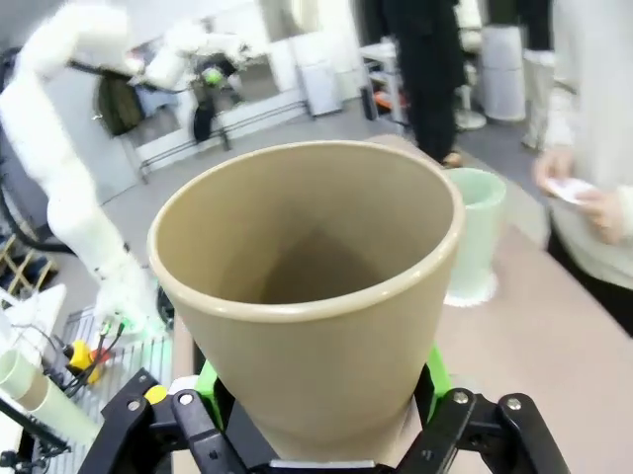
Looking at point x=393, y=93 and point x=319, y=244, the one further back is point x=393, y=93.
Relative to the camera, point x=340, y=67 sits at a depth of 380.1 centimeters.
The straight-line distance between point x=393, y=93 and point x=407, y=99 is 60.6 centimeters.
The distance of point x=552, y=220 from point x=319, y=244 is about 73.4 centimeters.
